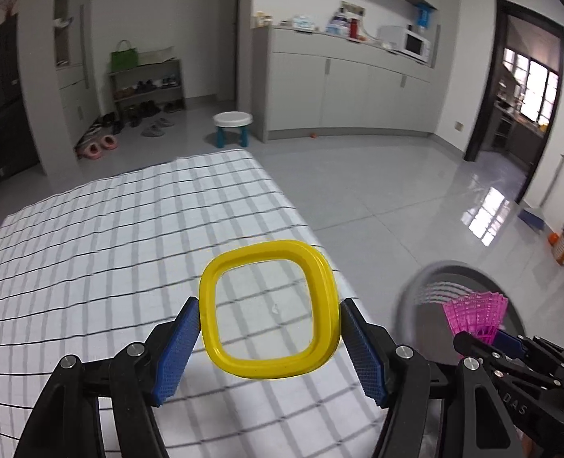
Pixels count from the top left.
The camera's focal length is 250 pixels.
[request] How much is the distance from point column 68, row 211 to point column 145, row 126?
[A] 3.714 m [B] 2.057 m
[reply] B
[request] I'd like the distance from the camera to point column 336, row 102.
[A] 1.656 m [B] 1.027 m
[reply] A
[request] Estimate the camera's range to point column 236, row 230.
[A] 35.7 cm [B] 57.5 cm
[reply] A
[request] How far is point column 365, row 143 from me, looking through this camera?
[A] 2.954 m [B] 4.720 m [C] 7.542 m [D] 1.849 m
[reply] D
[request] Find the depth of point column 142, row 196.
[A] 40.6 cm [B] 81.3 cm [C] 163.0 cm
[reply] A
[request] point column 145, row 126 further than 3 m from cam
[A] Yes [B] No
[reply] B
